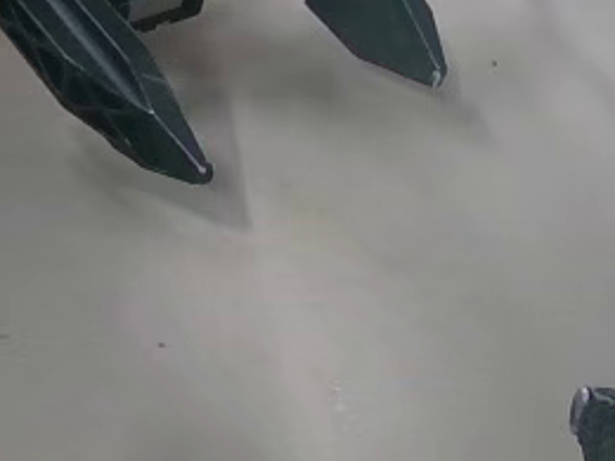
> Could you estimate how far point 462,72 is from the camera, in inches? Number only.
10.4
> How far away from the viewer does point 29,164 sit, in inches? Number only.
8.3
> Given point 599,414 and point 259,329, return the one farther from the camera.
point 259,329
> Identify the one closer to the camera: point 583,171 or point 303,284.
point 303,284
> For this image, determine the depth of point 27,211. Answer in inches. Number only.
7.8
